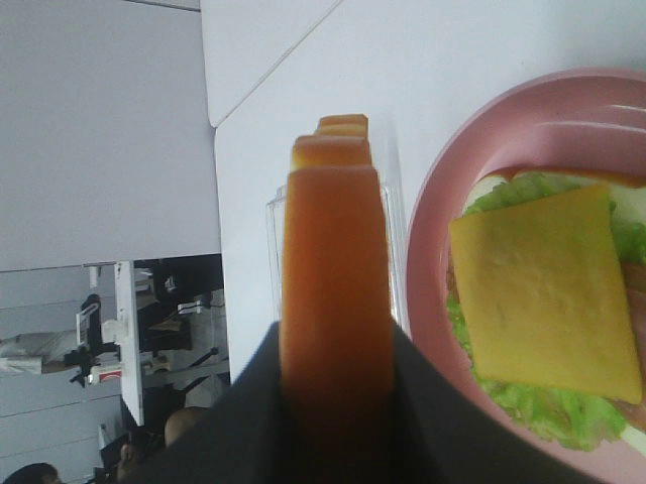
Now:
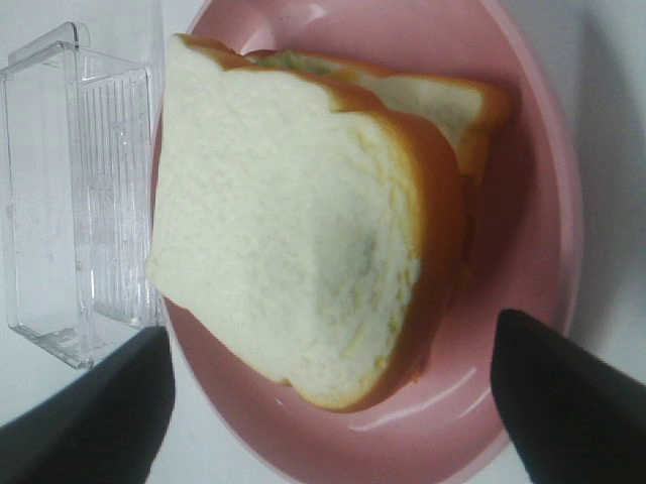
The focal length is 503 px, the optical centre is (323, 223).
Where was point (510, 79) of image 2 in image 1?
out of view
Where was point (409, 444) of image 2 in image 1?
out of view
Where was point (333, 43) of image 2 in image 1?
[574, 157]
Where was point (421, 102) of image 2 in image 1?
out of view
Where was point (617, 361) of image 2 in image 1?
out of view
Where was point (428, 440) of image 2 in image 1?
out of view
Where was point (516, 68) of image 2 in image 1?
out of view
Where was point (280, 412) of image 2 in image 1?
out of view
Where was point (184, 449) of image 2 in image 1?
out of view
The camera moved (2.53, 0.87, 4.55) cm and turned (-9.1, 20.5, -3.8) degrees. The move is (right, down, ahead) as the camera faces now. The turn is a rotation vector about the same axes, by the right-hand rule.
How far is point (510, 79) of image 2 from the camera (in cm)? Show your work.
Match in image 1: out of view, so can't triangulate
Estimated depth ≈ 14.5 cm
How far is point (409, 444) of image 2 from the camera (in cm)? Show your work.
Match in image 1: out of view, so can't triangulate
Estimated depth ≈ 18.7 cm
